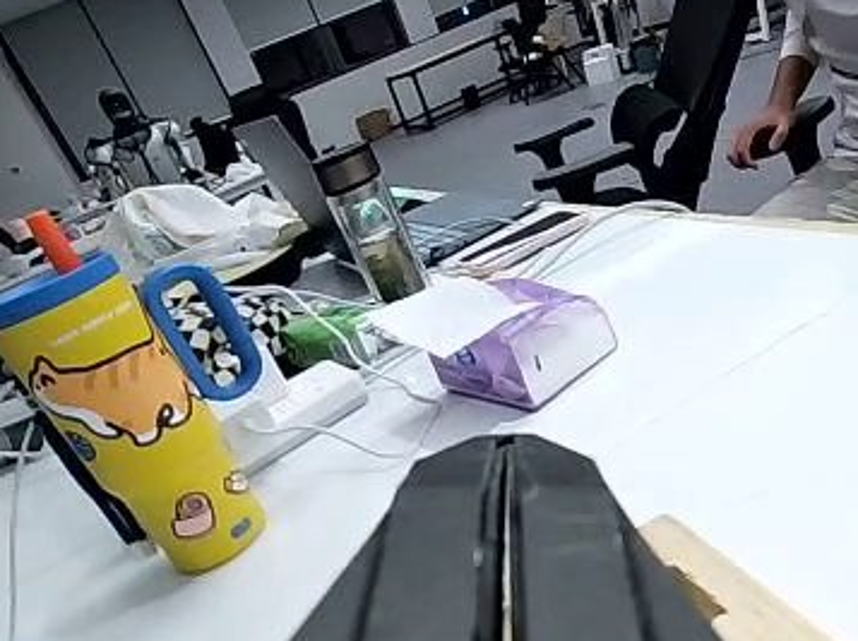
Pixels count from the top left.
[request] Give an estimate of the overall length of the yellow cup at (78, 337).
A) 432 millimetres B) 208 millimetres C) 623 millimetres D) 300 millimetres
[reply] B)
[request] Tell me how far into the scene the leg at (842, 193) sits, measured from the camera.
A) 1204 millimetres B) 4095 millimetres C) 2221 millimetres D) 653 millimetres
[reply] A)
